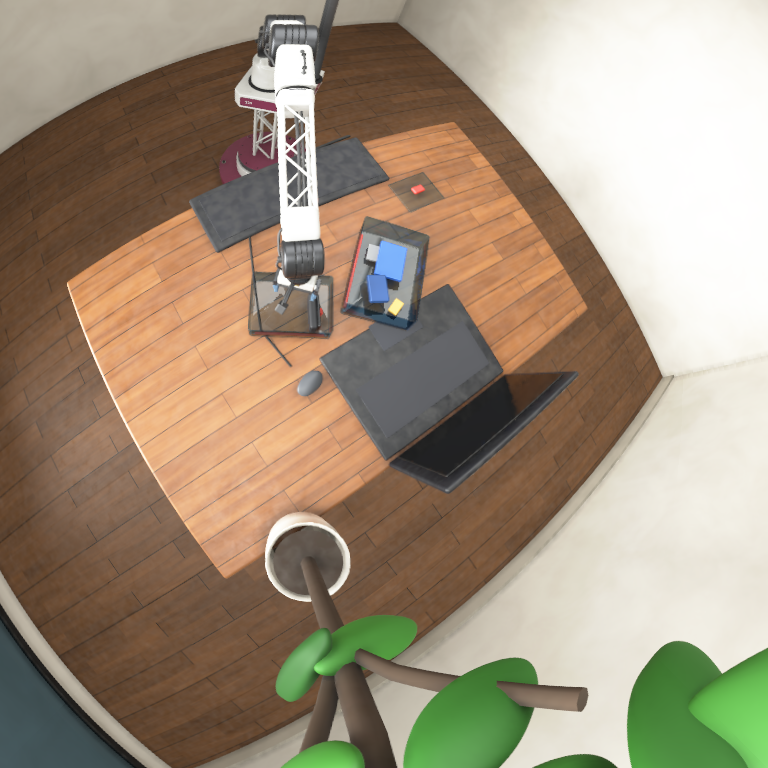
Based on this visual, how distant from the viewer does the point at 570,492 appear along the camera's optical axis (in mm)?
2215

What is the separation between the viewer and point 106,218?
162.8 centimetres

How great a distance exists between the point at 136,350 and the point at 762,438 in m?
2.783

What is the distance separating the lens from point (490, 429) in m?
0.927

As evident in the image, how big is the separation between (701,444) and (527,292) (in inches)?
61.00

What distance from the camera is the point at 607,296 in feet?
8.598

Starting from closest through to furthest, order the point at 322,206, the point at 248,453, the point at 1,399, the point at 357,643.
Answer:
the point at 357,643 → the point at 248,453 → the point at 322,206 → the point at 1,399

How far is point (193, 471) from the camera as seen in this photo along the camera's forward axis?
3.078 ft

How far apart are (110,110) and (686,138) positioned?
12.785 feet

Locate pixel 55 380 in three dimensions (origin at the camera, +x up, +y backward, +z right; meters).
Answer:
(0.018, -1.444, -1.692)

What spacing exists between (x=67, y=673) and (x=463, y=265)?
2874 mm

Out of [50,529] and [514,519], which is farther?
[514,519]

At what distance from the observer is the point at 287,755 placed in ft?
4.086

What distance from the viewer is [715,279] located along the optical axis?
6.218ft

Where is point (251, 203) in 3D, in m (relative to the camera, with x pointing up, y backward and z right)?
(0.585, -1.087, -0.430)

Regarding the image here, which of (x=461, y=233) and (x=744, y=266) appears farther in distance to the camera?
(x=744, y=266)

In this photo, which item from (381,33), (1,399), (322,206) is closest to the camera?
(322,206)

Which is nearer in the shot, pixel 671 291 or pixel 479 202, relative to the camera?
pixel 479 202

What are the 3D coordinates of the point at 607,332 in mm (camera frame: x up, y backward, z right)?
(394, -2548, 1711)

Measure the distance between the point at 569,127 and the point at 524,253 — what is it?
1.848 meters

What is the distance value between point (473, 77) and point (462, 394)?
10.129 ft

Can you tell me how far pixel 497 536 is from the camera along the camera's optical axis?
2.014 meters

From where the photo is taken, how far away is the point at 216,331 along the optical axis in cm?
101.6
